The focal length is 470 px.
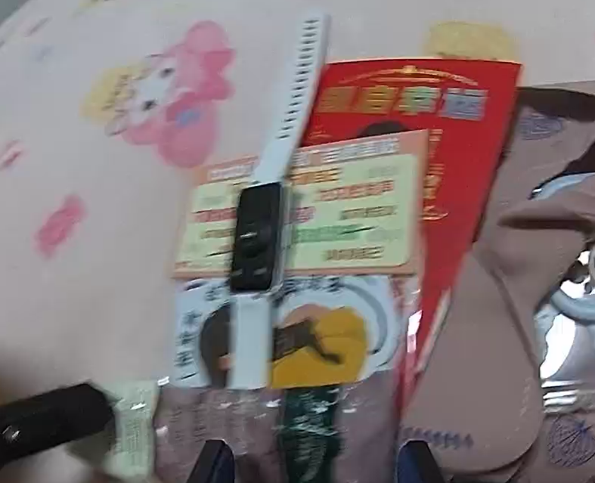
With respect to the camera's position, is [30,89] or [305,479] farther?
[30,89]

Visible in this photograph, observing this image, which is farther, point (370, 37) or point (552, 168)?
point (370, 37)

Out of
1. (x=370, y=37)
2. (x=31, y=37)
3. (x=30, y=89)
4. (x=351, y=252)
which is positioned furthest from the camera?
(x=31, y=37)

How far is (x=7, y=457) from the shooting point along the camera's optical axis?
0.11 m

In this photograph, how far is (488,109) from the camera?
0.505 ft

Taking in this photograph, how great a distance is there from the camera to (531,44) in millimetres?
170

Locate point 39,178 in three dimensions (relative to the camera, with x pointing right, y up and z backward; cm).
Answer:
(-14.0, 4.0, -22.7)

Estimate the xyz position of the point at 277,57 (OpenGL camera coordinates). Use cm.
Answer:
(-1.0, 8.8, -21.1)

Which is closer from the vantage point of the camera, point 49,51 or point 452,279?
point 452,279

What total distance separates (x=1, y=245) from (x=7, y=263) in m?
0.01

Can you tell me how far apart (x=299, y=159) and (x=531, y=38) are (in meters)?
0.12

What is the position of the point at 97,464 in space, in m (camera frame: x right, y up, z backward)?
(-0.078, -0.081, -0.151)

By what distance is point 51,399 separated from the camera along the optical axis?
0.13 meters

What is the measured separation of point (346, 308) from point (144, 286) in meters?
0.09

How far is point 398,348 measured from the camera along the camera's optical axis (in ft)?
0.42

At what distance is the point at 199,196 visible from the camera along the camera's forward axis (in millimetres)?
190

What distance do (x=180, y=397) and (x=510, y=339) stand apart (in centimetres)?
10.7

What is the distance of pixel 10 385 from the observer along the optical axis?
17.3 cm

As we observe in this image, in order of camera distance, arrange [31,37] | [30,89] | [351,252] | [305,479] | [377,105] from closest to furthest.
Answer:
[305,479] < [351,252] < [377,105] < [30,89] < [31,37]

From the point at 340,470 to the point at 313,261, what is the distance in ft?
0.22

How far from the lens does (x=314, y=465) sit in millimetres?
123

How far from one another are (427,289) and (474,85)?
3.39 inches

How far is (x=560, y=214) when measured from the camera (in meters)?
0.12
